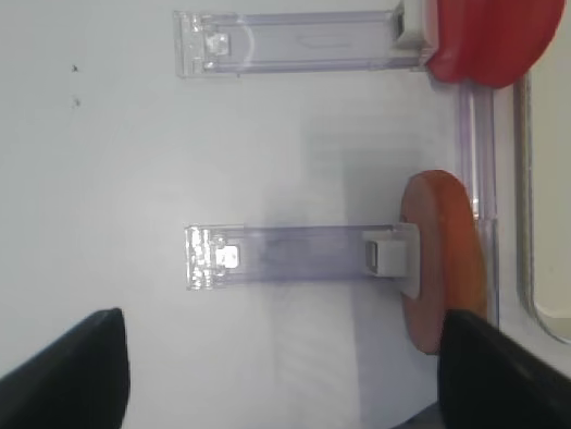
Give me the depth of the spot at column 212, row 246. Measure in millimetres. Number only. 323
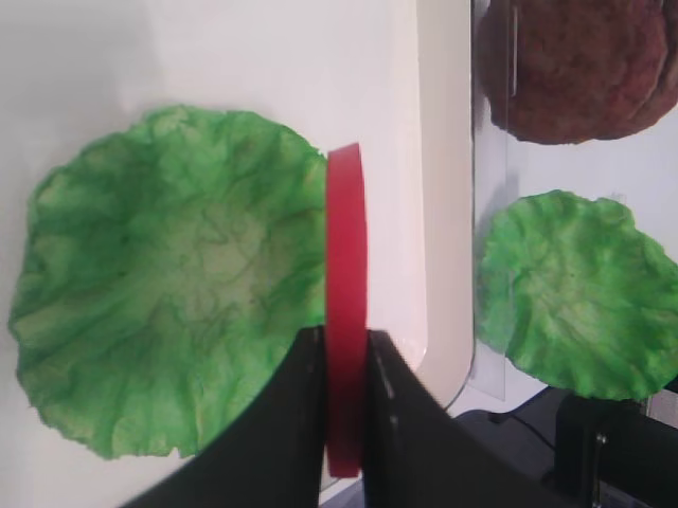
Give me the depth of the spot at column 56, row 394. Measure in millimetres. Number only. 152
